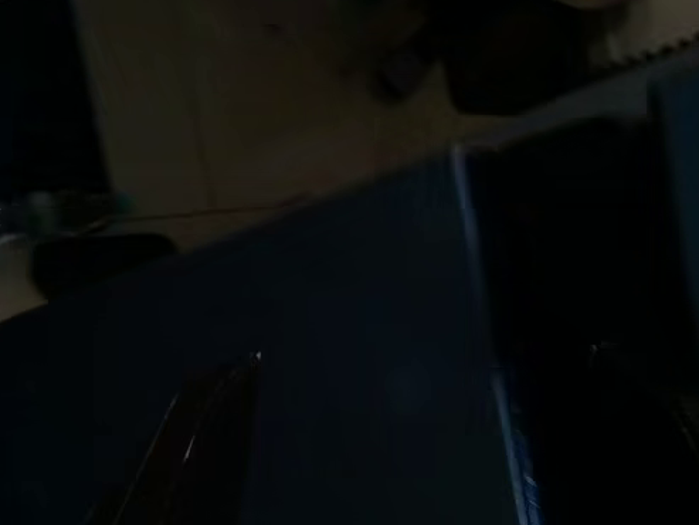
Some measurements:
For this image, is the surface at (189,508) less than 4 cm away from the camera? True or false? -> false
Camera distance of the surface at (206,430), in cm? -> 8 cm
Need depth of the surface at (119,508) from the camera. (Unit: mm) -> 70 mm
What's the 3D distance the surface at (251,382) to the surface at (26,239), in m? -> 0.79 m
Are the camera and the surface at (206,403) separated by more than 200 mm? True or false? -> false
